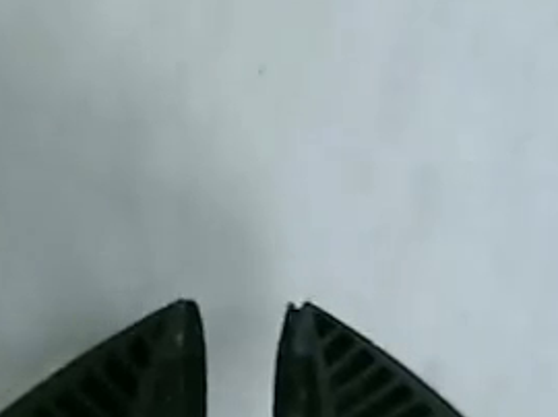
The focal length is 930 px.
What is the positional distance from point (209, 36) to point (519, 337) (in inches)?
2.97

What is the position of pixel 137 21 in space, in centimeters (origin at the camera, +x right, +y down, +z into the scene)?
(-2.2, -2.9, 14.5)

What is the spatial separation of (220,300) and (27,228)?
0.033 metres

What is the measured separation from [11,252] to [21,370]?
0.062 ft

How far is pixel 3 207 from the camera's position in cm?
14.3

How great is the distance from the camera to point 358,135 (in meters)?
0.155

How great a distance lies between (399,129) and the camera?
0.156m

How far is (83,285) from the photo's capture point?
147 millimetres

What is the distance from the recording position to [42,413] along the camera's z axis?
109mm

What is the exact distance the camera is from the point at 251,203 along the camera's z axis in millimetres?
152

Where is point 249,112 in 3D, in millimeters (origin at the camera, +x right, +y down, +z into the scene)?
(-5, -16, 150)

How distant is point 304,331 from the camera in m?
0.126

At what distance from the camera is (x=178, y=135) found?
0.486 ft

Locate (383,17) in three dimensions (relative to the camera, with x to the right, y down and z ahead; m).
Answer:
(0.017, -0.031, 0.154)

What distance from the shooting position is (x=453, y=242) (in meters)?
0.161

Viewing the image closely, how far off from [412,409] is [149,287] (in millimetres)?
55

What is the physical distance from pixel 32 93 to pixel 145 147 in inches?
0.75

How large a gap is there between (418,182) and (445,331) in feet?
0.087
